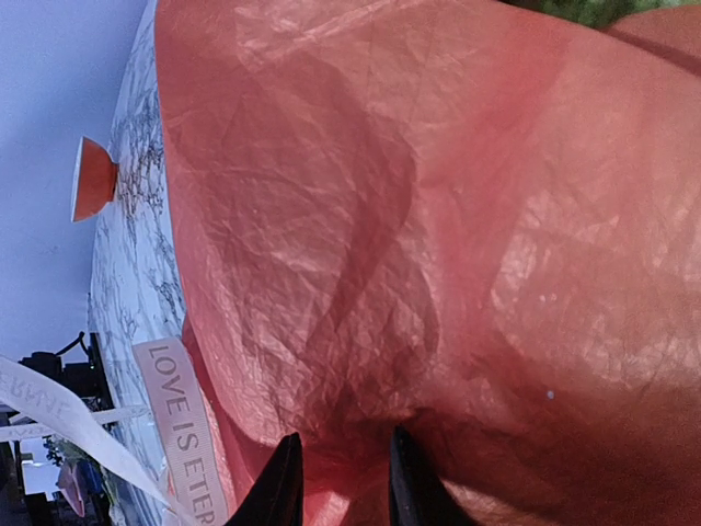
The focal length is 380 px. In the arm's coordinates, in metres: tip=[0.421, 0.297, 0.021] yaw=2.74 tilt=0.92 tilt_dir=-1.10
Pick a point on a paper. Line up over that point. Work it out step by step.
Paper: pixel (436, 219)
Where the gripper would land: (354, 447)
Gap right in the image ≈ 0.026 m
Gap up in the image ≈ 0.060 m
Image right, in the arm's axes = (cos(yaw), sin(yaw)) = (cos(2.74), sin(2.74)) = (-0.920, 0.391)
Image up, in the arm's axes = (-sin(yaw), cos(yaw)) = (-0.391, -0.920)
Move = gap right * image right + gap up * image up = 0.026 * (-0.920, 0.391) + 0.060 * (-0.391, -0.920) = (-0.047, -0.045) m
New position = tip + move = (0.421, 0.297) + (-0.047, -0.045) = (0.374, 0.252) m
Distance to move = sqrt((-0.047)^2 + (-0.045)^2) = 0.065 m
Lined up to begin with (within 0.02 m)? 0.065 >= 0.02, so no
